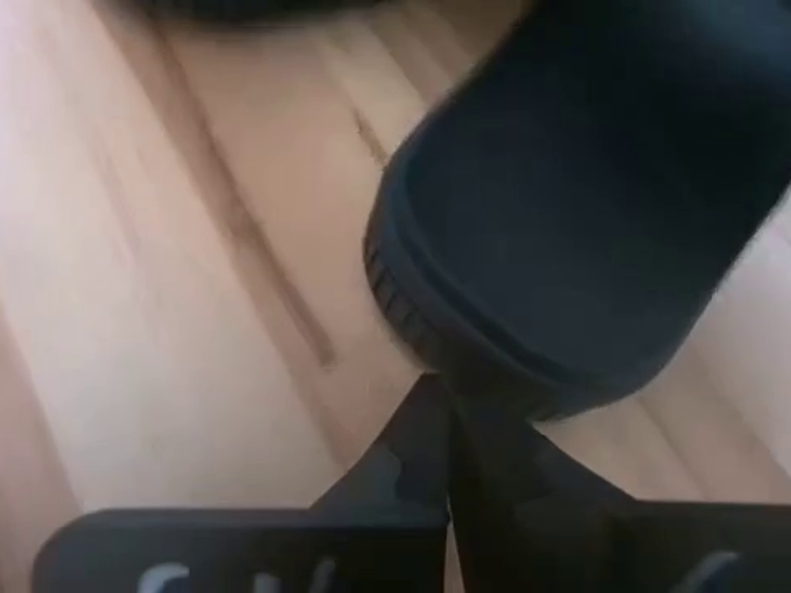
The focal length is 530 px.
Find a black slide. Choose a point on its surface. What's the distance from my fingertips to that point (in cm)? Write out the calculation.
Where the fingertips would meet: at (447, 388), depth ≈ 10.9 cm
Black slide: at (585, 183), depth ≈ 13.1 cm
Ahead = object depth - fingertip depth = 13.1 - 10.9 = 2.2 cm
Right of the fingertips ≈ 3.6 cm
Down from the fingertips ≈ -4.7 cm
Distance = √(ahead² + right² + down²) = √(2.2² + 3.6² + (-4.7)²) = 6.3 cm
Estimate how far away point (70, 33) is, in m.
0.125
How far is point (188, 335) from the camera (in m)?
0.103
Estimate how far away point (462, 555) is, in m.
0.085
